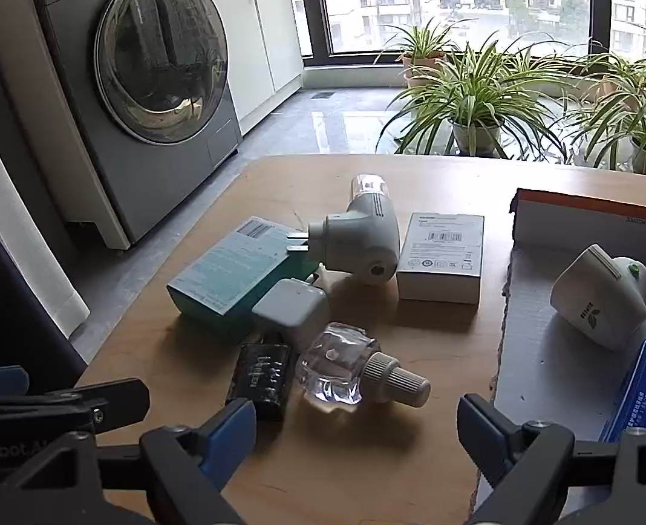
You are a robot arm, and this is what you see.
**Question:** Camera-wise, the box near (637, 223) or the table near (353, 471), which is closer?
(A) the box
(B) the table
**Answer:** B

**Question:** What depth does the camera see point (346, 50) at?
(A) 48.6 inches
(B) 31.6 inches
(C) 74.9 inches
(D) 20.5 inches
**Answer:** C

**Question:** Estimate the distance from the camera to point (438, 372).
(A) 1.1 inches
(B) 10.3 inches
(C) 2.3 inches
(D) 4.8 inches
**Answer:** B

